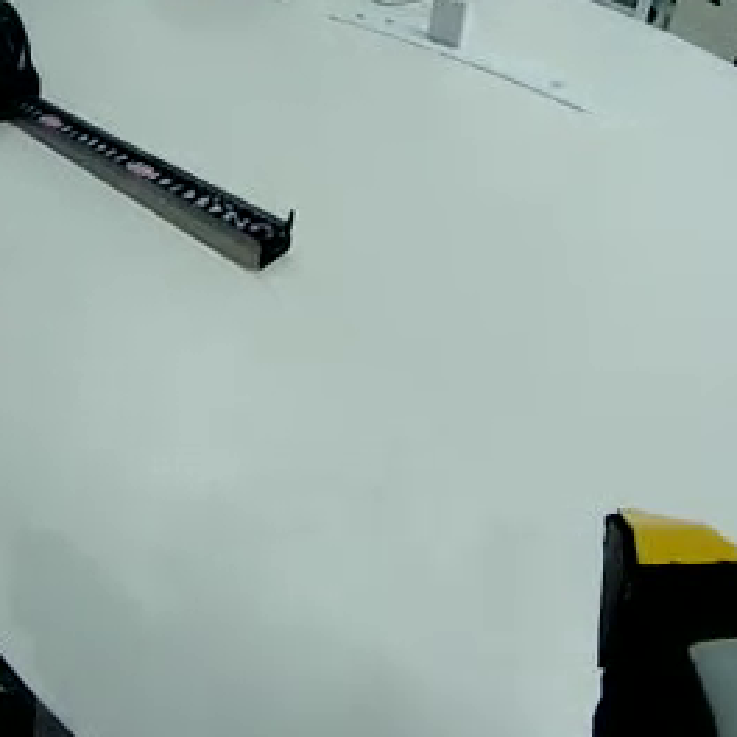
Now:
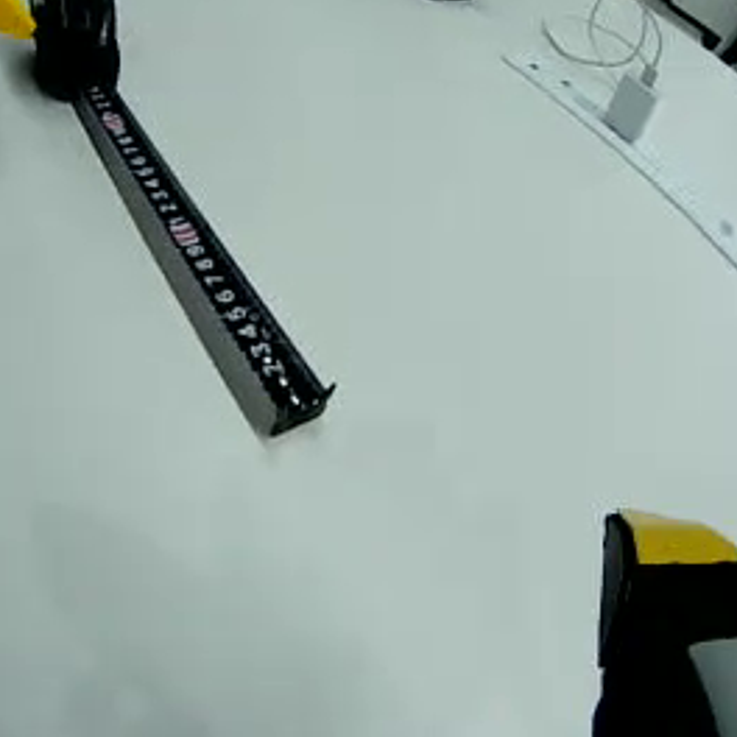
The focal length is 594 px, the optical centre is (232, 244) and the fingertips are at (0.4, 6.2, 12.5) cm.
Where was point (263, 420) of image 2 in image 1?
[250, 258]
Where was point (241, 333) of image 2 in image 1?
[211, 211]
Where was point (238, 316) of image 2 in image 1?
[204, 202]
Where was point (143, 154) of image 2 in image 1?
[85, 132]
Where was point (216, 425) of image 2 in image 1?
[214, 274]
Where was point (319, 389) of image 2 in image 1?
[281, 223]
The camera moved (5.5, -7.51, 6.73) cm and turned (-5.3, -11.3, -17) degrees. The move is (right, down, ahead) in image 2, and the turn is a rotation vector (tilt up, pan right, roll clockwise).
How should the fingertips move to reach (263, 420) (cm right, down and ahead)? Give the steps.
In image 1: (250, 258)
Lens distortion: small
With the camera's turn undone = (250, 258) rotated by (5.3, 11.3, 17) degrees = (371, 226)
Disparity in y = 226 - 420 = -194 px
Pixels from centre = 226 - 244 = -18 px
Depth = (focal length × move down - pixels from centre × move ahead) / disparity = (594 × (-7.51) - (-18) × 6.73) / (-194) = (-4460.94 - (-121.14)) / (-194) = -4339.8 / (-194) = 22.4 cm
Right of the camera ≈ 1.2 cm
Down from the camera ≈ 6.8 cm
Offset = (right, down, depth) - fingertips = (1.2, 6.8, 22.4) - (0.4, 6.2, 12.5) = (0.8, 0.6, 9.9) cm
Would the fingertips close on that exact spot? no
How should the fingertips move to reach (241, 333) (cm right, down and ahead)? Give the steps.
In image 1: (211, 211)
Lens distortion: small
With the camera's turn undone = (211, 211) rotated by (5.3, 11.3, 17) degrees = (347, 168)
Disparity in y = 168 - 333 = -165 px
Pixels from centre = 168 - 244 = -76 px
Depth = (focal length × move down - pixels from centre × move ahead) / disparity = (594 × (-7.51) - (-76) × 6.73) / (-165) = (-4460.94 - (-511.48)) / (-165) = -3949.46 / (-165) = 23.9 cm
Right of the camera = (x - centre x) × depth / focal length = (241 - 232) × 23.9 / 594 = 0.4 cm
Down from the camera = (y - centre y) × depth / focal length = (333 - 244) × 23.9 / 594 = 3.6 cm
Offset = (right, down, depth) - fingertips = (0.4, 3.6, 23.9) - (0.4, 6.2, 12.5) = (0.0, -2.6, 11.4) cm
Would the fingertips close on that exact spot? no
